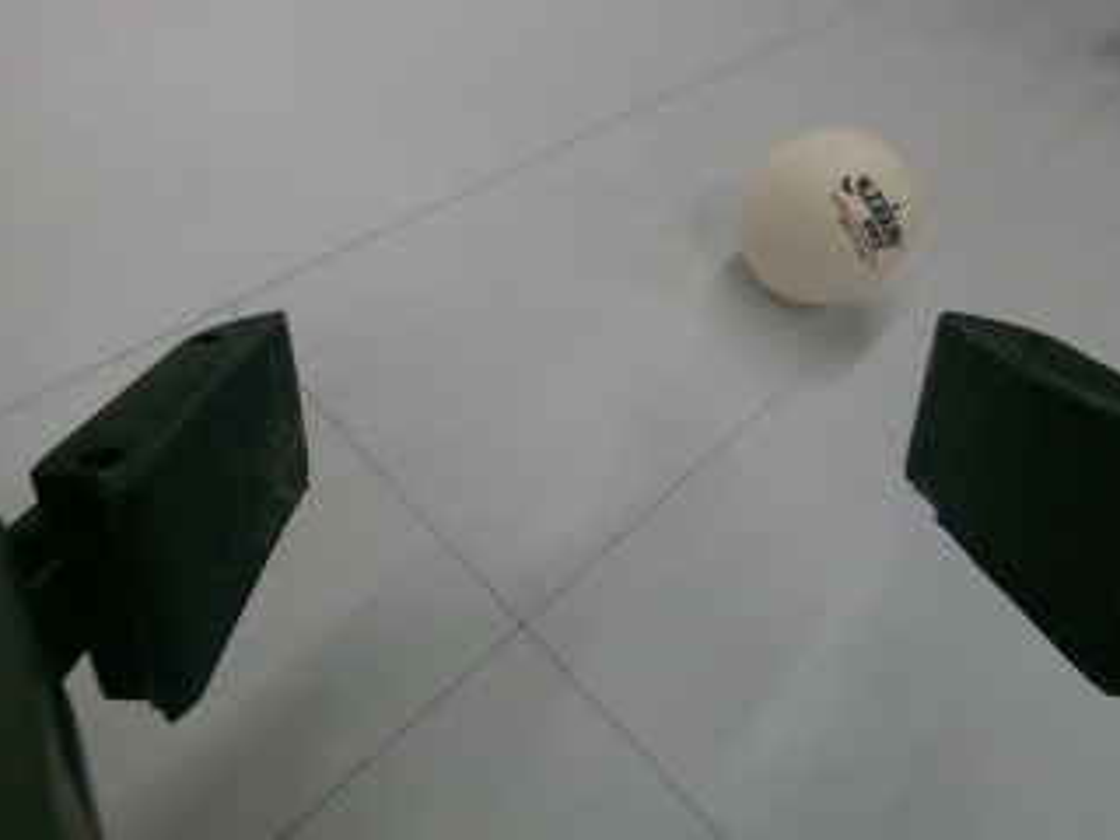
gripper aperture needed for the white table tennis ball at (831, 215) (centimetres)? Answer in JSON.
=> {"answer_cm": 3.7}
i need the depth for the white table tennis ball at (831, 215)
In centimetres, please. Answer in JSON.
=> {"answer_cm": 15.8}
